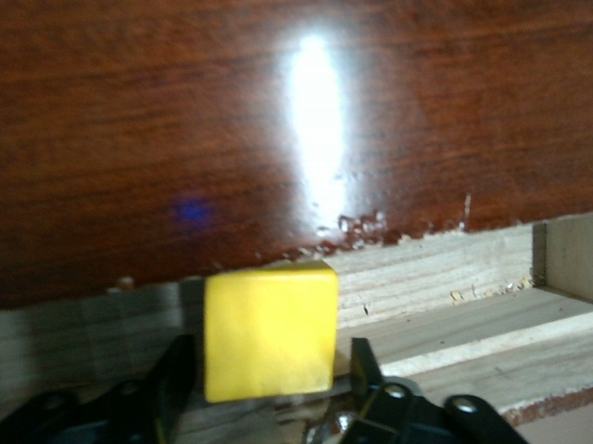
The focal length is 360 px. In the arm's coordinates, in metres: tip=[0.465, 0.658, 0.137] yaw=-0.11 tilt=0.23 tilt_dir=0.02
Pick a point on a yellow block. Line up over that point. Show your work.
Yellow block: at (271, 321)
Where the gripper would land: (275, 353)
Error right in the image ≈ -0.006 m
Error up in the image ≈ 0.028 m
Image right, in the arm's axes = (cos(yaw), sin(yaw)) = (cos(-0.11), sin(-0.11)) = (0.994, -0.110)
Image up, in the arm's axes = (-sin(yaw), cos(yaw)) = (0.110, 0.994)
Move = error right × image right + error up × image up = -0.006 × (0.994, -0.110) + 0.028 × (0.110, 0.994) = (-0.003, 0.028) m
Goal = tip + move = (0.465, 0.658) + (-0.003, 0.028) = (0.462, 0.686) m
Length of the move = √((-0.003)² + 0.028²) = 0.028 m
Lined up already (within 0.02 m)? 0.028 ≥ 0.02, so no
